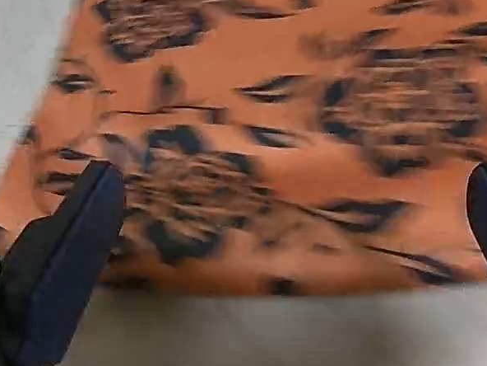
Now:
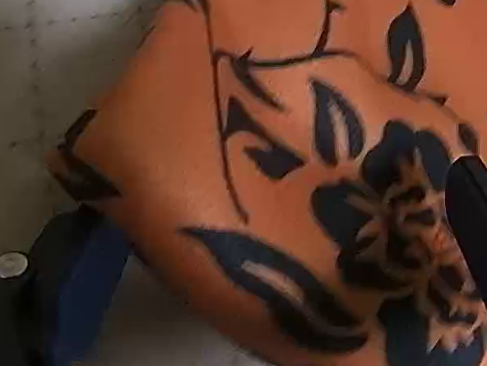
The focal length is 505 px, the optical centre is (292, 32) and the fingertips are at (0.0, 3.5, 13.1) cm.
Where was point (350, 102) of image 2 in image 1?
[122, 136]
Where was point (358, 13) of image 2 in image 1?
[127, 87]
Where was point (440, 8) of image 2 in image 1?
[193, 49]
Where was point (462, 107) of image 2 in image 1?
[212, 99]
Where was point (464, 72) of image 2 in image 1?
[211, 78]
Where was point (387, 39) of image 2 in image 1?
[150, 89]
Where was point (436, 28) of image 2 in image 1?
[188, 63]
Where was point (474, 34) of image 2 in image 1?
[221, 49]
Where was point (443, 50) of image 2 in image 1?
[195, 73]
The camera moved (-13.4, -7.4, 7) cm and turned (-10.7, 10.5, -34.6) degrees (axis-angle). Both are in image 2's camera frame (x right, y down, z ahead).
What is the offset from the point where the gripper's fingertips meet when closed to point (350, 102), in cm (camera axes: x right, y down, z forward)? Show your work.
Match in image 1: (122, 136)
Lens distortion: significant, but it mostly cancels in the depth
With the camera's turn undone = (122, 136) rotated by (10.7, -10.5, 34.6) degrees = (13, -103)
Shift in x = 13 − 350 = -337 px
Pixels from centre = 13 − 292 = -279 px
Depth = (focal length × move right − pixels from centre × move ahead) ÷ shift = (505 × (-13.4) − (-279) × 7) ÷ (-337) = (-6767 − (-1953)) ÷ (-337) = -4814 ÷ (-337) = 14.3 cm
Right of the camera = (x − centre x) × depth ÷ focal length = (350 − 292) × 14.3 ÷ 505 = 1.6 cm
Down from the camera = (y − centre y) × depth ÷ focal length = (102 − 32) × 14.3 ÷ 505 = 2.0 cm
Offset = (right, down, depth) − fingertips = (1.6, 2.0, 14.3) − (0.0, 3.5, 13.1) = (1.6, -1.5, 1.2) cm
Between the fingers? no
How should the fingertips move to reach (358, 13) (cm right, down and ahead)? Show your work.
Match in image 1: (127, 87)
Lens distortion: small
With the camera's turn undone = (127, 87) rotated by (10.7, -10.5, 34.6) degrees = (45, -145)
Shift in x = 45 − 358 = -313 px
Pixels from centre = 45 − 292 = -247 px
Depth = (focal length × move right − pixels from centre × move ahead) ÷ shift = (505 × (-13.4) − (-247) × 7) ÷ (-313) = (-6767 − (-1729)) ÷ (-313) = -5038 ÷ (-313) = 16.1 cm
Right of the camera = (x − centre x) × depth ÷ focal length = (358 − 292) × 16.1 ÷ 505 = 2.1 cm
Down from the camera = (y − centre y) × depth ÷ focal length = (13 − 32) × 16.1 ÷ 505 = -0.6 cm
Offset = (right, down, depth) − fingertips = (2.1, -0.6, 16.1) − (0.0, 3.5, 13.1) = (2.1, -4.1, 3.0) cm
Between the fingers? no
